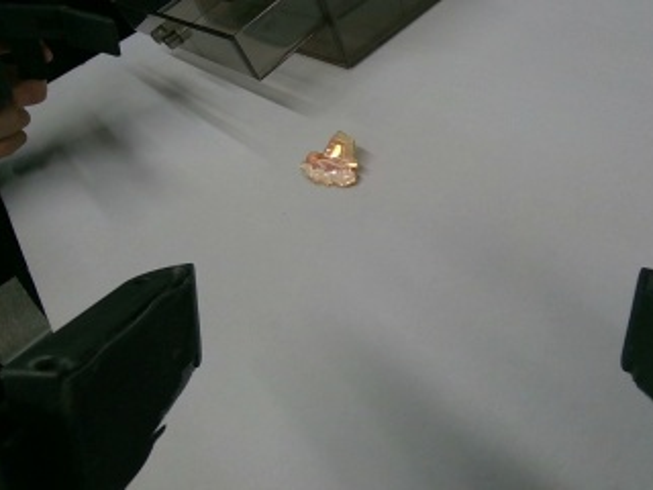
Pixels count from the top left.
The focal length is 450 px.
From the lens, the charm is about twenty-four centimetres away.
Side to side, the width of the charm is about three centimetres.
